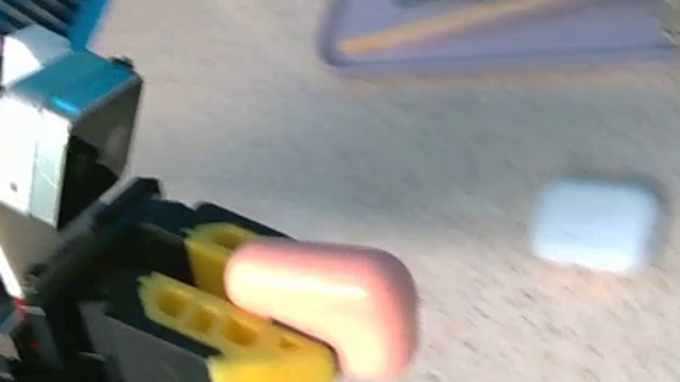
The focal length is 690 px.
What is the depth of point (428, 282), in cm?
39.7
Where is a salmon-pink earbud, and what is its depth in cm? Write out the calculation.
Pixel: (347, 297)
Edges: (252, 241), (416, 344)
Size in pixels = √((416 - 252)² + (344 - 241)²) = 194 px
Real size ≈ 5.7 cm
Depth = focal length · real size / size in pixels = 690 · 5.7 / 194 = 20.3 cm
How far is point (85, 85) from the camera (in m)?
0.20
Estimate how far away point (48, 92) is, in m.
0.19
